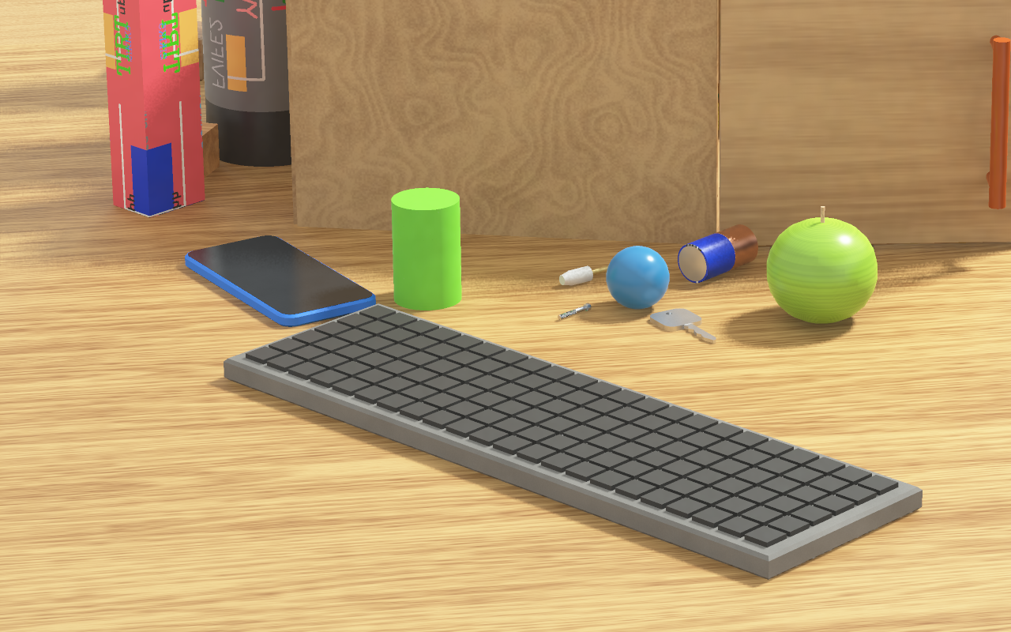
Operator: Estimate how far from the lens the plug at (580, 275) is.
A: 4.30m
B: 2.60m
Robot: B
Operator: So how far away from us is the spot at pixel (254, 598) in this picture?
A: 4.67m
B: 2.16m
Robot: B
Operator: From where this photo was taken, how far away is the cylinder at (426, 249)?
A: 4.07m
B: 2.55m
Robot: B
